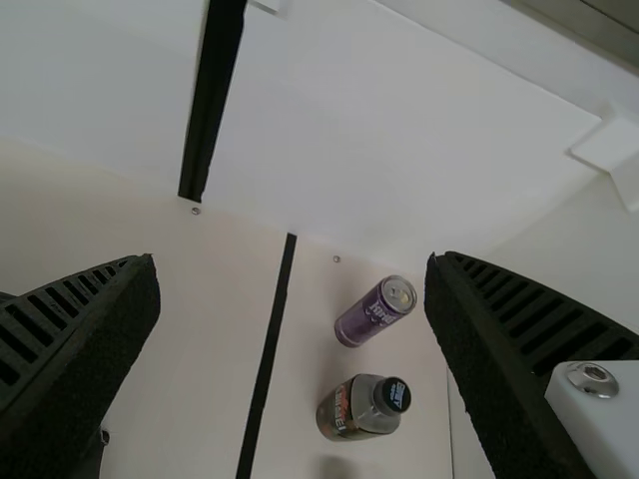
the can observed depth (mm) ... 546
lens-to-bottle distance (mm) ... 454
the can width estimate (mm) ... 52
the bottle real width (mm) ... 72
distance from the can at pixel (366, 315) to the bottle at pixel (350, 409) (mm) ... 133
